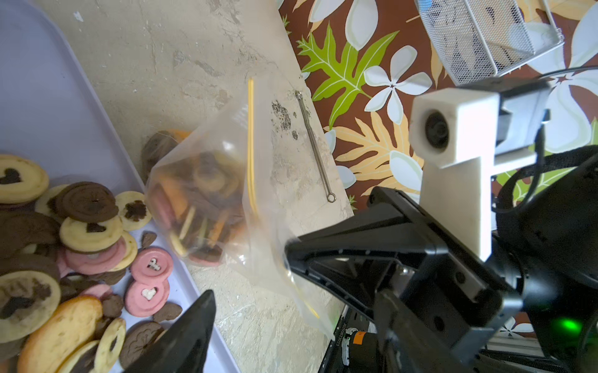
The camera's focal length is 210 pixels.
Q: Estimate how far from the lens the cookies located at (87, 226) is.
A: 13.9 centimetres
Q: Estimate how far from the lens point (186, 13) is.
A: 28.3 centimetres
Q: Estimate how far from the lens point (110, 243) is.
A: 14.2 centimetres
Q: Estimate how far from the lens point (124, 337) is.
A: 15.5 centimetres
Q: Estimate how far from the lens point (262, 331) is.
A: 25.8 centimetres
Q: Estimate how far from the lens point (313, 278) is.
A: 13.1 centimetres
